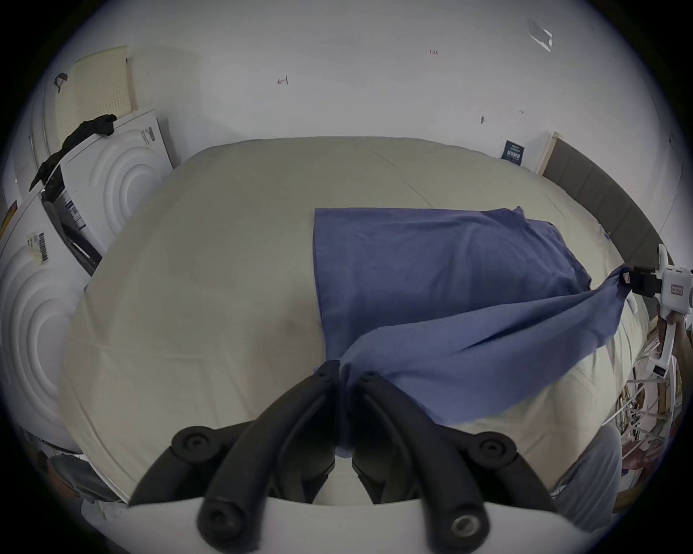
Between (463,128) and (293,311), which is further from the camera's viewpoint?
(463,128)

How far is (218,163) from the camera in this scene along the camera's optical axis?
20.81 inches

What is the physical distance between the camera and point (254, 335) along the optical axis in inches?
8.10

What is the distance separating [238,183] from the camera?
1.380 feet

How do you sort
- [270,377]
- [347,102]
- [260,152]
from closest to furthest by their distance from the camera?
[270,377] < [260,152] < [347,102]

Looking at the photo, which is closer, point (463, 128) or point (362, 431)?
point (362, 431)

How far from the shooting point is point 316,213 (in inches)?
13.01

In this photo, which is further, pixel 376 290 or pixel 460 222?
pixel 460 222

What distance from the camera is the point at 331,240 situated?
29.3cm

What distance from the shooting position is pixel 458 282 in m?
0.253

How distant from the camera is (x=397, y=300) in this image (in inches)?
9.27

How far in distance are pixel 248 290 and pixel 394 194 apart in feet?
1.064

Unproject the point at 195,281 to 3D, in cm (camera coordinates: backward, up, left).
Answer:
(-24.6, -0.5, 22.1)

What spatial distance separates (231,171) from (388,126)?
71.5cm

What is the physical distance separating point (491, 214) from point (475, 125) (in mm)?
837

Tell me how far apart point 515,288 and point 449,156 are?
2.001ft

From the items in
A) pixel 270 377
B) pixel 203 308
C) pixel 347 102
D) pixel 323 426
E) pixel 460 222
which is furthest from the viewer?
pixel 347 102

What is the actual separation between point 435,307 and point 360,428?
18.3 centimetres

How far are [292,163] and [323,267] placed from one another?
0.388 metres

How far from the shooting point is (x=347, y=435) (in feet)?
0.289

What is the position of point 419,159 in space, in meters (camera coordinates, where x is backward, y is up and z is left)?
(-0.551, 0.374, -0.229)

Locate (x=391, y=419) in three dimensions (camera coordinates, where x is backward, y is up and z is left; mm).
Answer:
(-62, -51, -16)

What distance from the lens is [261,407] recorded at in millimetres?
161
